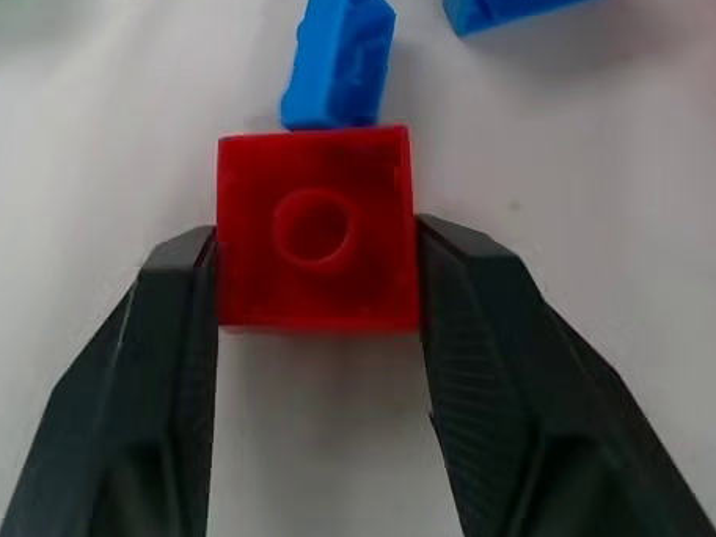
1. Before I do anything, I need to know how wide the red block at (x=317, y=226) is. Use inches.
approximately 1.2 inches
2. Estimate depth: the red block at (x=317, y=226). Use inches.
approximately 3.7 inches
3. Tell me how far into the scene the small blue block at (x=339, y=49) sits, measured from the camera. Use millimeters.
approximately 110 millimeters
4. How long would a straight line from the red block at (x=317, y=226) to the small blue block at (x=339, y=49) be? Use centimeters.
approximately 3.4 centimeters
